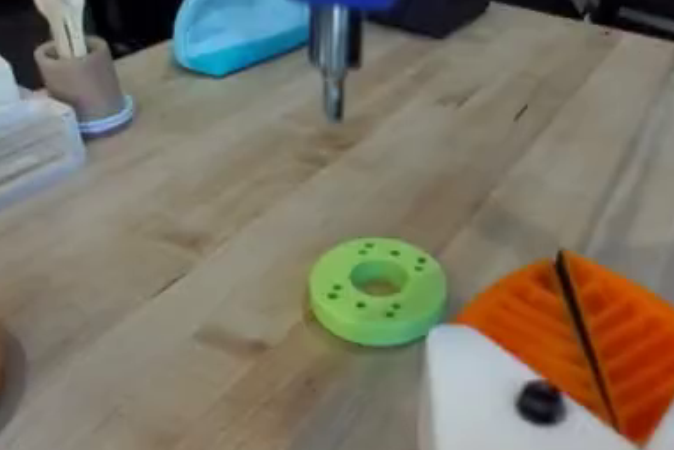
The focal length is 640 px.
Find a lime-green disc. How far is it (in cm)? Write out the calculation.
Pixel: (378, 281)
Edge pixels: (309, 292), (445, 292)
Size in the image = 445 − 309 = 136 px
Actual size ≈ 8.5 cm
Distance = focal length × actual size ÷ size in the image = 640 × 8.5 ÷ 136 = 40.0 cm
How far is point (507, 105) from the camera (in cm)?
68.1
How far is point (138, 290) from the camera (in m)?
0.417
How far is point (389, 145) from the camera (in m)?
0.593
